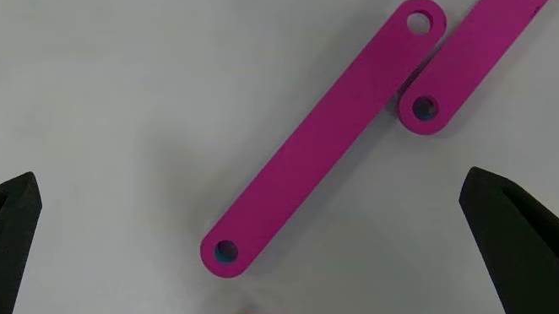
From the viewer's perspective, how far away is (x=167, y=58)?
22.8 cm

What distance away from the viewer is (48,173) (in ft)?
0.709

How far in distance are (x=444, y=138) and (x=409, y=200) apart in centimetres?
2.8

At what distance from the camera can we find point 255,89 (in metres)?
0.227

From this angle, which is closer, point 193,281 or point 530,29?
point 193,281

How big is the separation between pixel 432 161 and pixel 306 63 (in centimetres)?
6.3

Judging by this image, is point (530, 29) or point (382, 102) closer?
point (382, 102)

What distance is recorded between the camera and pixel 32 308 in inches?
8.14

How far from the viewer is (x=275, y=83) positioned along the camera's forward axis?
0.228m

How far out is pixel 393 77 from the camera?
21.6 centimetres

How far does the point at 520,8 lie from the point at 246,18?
102 mm

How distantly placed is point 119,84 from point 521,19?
0.511 feet

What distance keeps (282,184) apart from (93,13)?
0.355 feet

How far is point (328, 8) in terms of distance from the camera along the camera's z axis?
235 millimetres

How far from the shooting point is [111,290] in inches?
8.28

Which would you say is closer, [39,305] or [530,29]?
[39,305]

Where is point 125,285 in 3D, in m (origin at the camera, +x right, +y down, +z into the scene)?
(-0.062, 0.051, 0.211)

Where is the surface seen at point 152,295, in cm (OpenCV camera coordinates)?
(-5.1, 5.5, 21.1)

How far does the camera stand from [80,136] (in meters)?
0.220

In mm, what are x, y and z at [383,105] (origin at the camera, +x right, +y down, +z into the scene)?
(38, -19, 215)

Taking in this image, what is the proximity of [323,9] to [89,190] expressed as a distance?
0.395 ft
